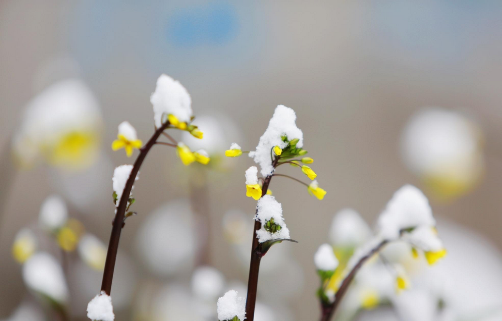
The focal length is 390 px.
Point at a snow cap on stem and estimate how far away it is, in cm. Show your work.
Pixel: (275, 137)
Opposite edges: (260, 172), (293, 110)
Size in pixels = √((293 - 260)² + (172 - 110)²) = 70 px
Real size ≈ 2.9 cm
Depth = focal length · real size / size in pixels = 390 · 2.9 / 70 = 16.2 cm
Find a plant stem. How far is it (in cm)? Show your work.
Pixel: (122, 212)
Opposite edges: (100, 289), (167, 121)
Size in pixels = √((167 - 100)² + (289 - 121)²) = 181 px
Real size ≈ 6.8 cm
Depth = focal length · real size / size in pixels = 390 · 6.8 / 181 = 14.7 cm
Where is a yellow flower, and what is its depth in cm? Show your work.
Pixel: (126, 139)
Opposite edges: (125, 121), (128, 157)
Size in pixels = √((128 - 125)² + (157 - 121)²) = 36 px
Real size ≈ 1.3 cm
Depth = focal length · real size / size in pixels = 390 · 1.3 / 36 = 14.1 cm
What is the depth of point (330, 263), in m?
0.196
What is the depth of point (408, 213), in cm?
20.1
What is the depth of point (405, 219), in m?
0.200
